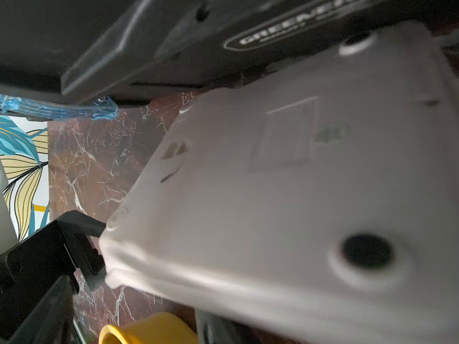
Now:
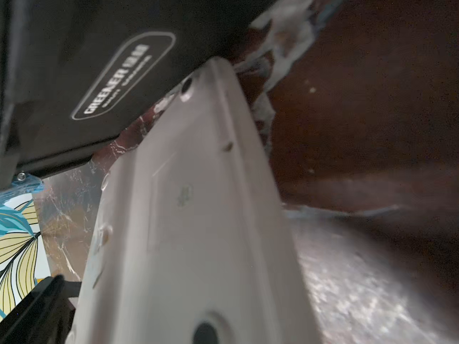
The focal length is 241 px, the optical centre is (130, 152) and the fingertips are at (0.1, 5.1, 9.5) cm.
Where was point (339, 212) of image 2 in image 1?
out of view
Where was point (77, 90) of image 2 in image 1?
[279, 8]
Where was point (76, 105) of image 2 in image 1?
[252, 27]
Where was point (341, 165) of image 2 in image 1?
out of view
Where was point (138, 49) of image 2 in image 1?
out of view
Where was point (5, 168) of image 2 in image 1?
[130, 78]
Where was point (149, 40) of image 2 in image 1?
out of view
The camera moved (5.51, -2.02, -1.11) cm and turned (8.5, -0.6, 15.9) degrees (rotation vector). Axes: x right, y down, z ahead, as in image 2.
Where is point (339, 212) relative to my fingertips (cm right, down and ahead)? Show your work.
Same point in image 1: out of view, so can't triangulate
Estimated depth ≈ 9.0 cm
Right of the camera = (x - centre x) * depth / focal length = (339 - 130) * 9.0 / 241 = 7.8 cm
Down from the camera = (y - centre y) * depth / focal length = (212 - 152) * 9.0 / 241 = 2.2 cm
Offset = (right, down, depth) - fingertips = (7.8, 2.2, 9.0) - (0.1, 5.1, 9.5) = (7.7, -2.9, -0.5) cm
Is that point where the fingertips would close? no
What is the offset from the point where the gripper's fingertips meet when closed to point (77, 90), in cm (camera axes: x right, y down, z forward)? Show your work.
Same point in image 1: (279, 8)
Lens distortion: small
Corrected for the turn = (279, 8) rotated by (-8.5, 0.6, -15.9) degrees = (233, 20)
Disparity in x = 233 - 77 = 156 px
Pixels from centre = 233 - 130 = 103 px
Depth = (focal length * move right - pixels from centre * move ahead) / disparity = (241 * 5.51 - 103 * (-1.11)) / 156 = (1327.91 - (-114.33)) / 156 = 1442.24 / 156 = 9.2 cm
Right of the camera ≈ -2.0 cm
Down from the camera ≈ -2.2 cm
Offset = (right, down, depth) - fingertips = (-2.0, -2.2, 9.2) - (0.1, 5.1, 9.5) = (-2.1, -7.3, -0.3) cm
Is that point where the fingertips would close? no
